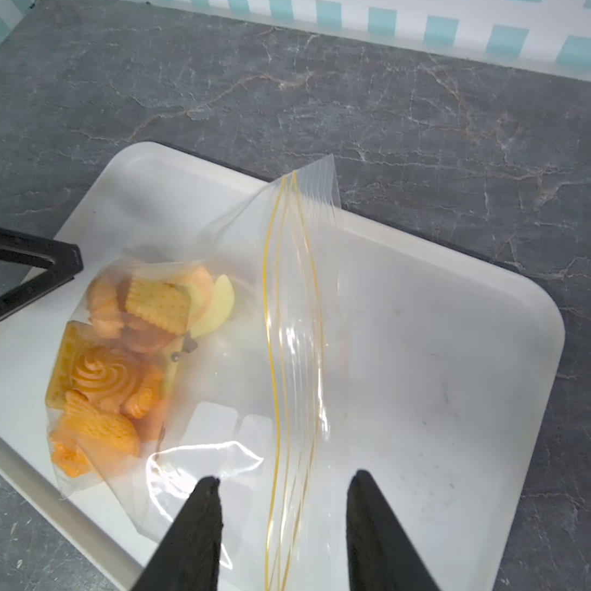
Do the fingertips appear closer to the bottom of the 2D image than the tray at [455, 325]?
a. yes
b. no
a
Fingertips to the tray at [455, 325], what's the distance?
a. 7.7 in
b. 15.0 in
a
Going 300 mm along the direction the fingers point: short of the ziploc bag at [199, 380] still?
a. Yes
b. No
b
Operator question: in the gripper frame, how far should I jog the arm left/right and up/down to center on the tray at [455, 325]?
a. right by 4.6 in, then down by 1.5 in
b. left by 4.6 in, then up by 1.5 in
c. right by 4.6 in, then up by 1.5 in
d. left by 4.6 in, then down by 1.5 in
a
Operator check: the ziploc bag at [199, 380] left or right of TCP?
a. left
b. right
a
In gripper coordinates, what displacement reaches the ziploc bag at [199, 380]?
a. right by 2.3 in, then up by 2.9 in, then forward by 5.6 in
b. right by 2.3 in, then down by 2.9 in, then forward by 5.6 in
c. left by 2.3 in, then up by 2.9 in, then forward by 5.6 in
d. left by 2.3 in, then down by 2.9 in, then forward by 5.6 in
d
